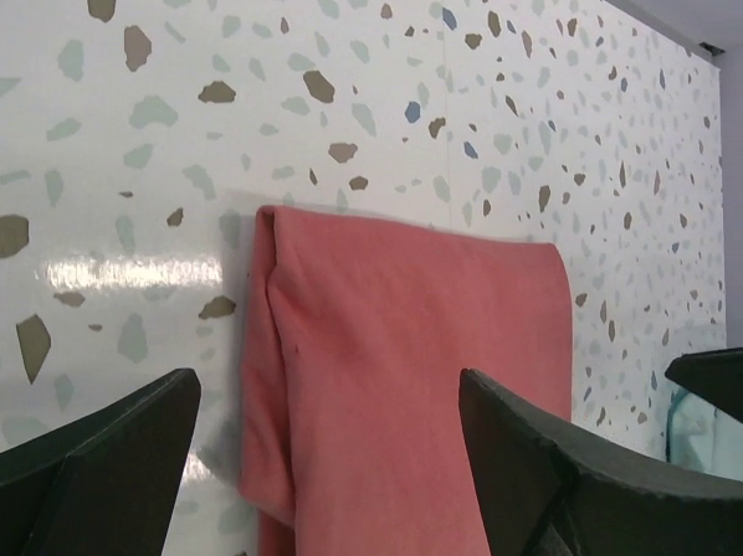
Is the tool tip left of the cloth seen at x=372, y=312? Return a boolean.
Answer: True
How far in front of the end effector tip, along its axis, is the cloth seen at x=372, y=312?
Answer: It's 80mm.
